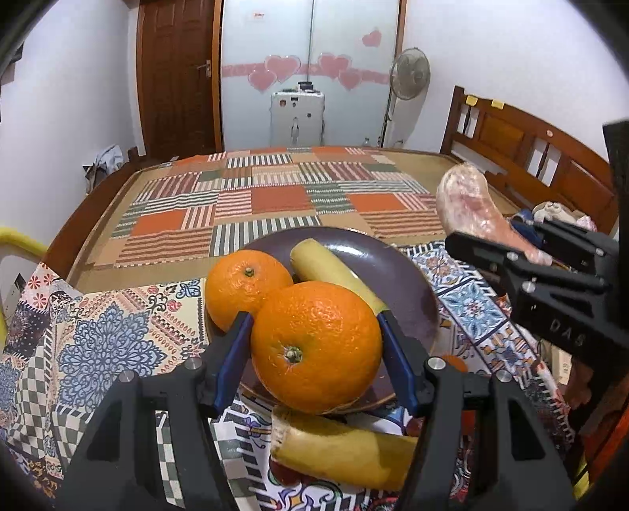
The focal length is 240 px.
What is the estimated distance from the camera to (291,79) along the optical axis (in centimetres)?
155.2

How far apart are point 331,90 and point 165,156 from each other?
6.029 feet

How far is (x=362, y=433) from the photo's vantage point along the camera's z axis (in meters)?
0.10

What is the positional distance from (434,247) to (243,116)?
1901 mm

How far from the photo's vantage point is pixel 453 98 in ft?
3.83

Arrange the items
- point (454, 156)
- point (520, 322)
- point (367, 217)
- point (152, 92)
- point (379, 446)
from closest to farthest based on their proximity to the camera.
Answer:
point (520, 322)
point (379, 446)
point (367, 217)
point (454, 156)
point (152, 92)

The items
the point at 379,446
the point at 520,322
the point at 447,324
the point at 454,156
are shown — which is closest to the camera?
the point at 520,322

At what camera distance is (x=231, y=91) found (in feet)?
4.94

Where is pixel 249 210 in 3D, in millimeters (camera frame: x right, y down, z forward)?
(-188, -130, 684)

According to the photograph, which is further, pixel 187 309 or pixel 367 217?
pixel 367 217

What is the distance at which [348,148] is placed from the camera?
3.955 ft

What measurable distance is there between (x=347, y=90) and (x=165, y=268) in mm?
1961

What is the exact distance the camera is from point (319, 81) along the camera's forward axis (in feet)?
5.27

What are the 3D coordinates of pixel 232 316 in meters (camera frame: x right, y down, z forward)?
(-0.053, 0.039, 0.148)

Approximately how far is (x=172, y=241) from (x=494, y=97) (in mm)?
1693

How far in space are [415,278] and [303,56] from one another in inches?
78.96

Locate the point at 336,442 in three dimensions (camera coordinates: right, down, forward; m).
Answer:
(0.011, 0.094, 0.096)

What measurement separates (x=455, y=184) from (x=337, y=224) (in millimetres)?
506

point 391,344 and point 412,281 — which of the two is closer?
point 391,344

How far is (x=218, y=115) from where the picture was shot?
155.9 centimetres

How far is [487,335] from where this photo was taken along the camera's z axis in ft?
0.63

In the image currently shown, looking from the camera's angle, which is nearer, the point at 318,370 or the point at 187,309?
the point at 318,370

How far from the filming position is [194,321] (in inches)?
7.74
